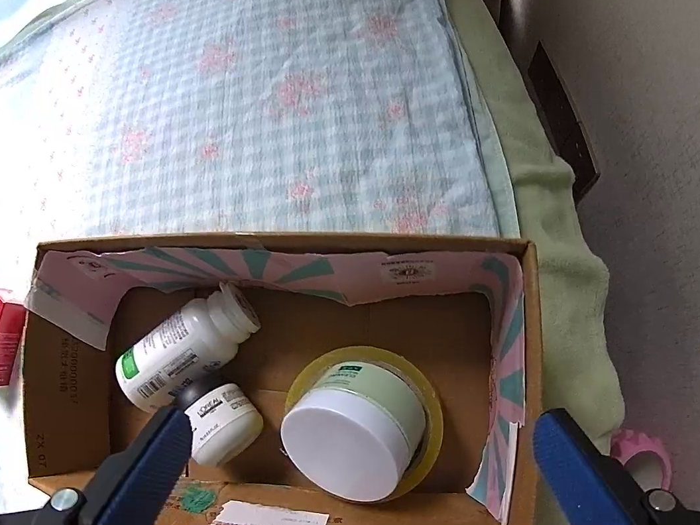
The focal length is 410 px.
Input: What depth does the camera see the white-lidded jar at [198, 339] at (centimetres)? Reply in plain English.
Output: Relative to the camera, the white-lidded jar at [198, 339] sits at a depth of 24.6 centimetres.
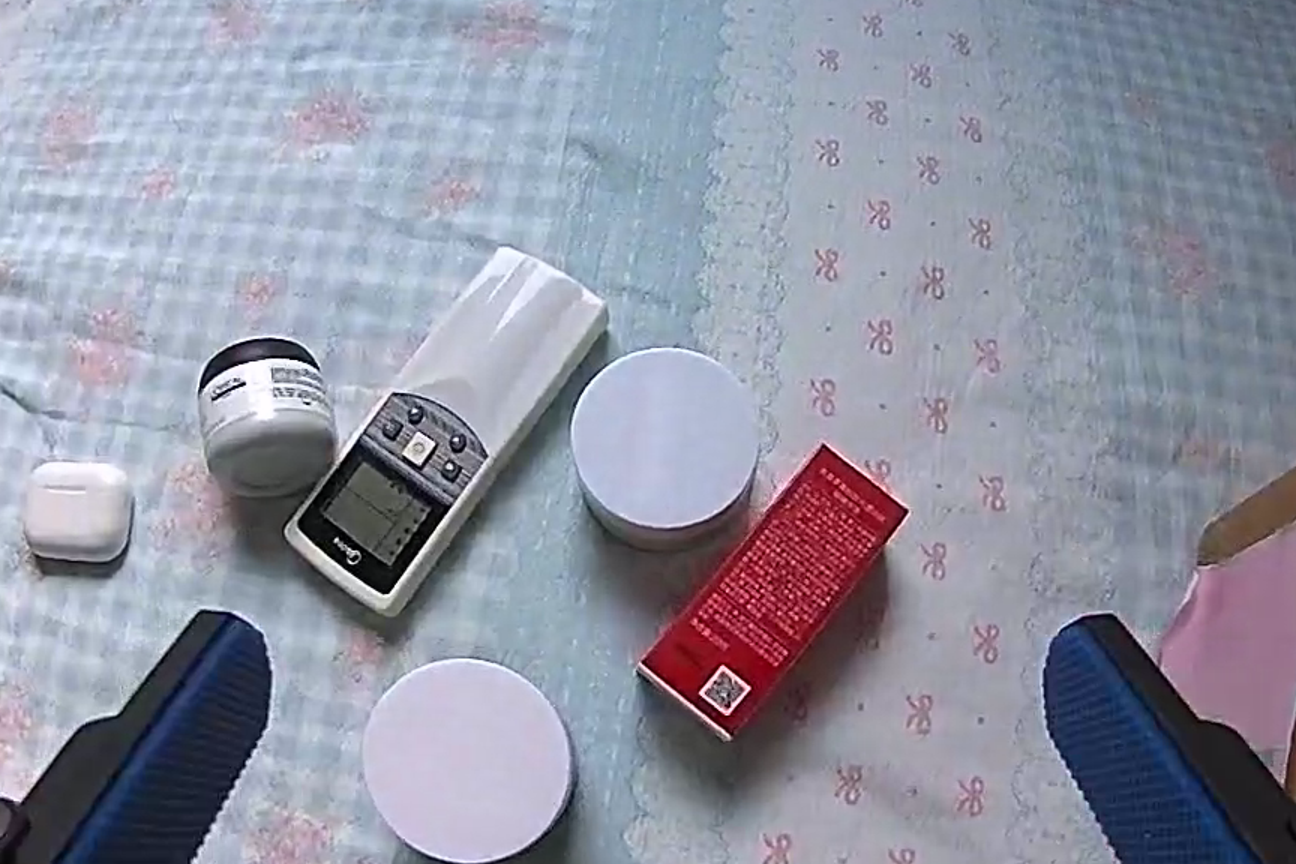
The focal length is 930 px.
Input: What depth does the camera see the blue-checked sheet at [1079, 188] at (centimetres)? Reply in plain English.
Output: Relative to the camera, the blue-checked sheet at [1079, 188] sits at a depth of 41.3 centimetres.
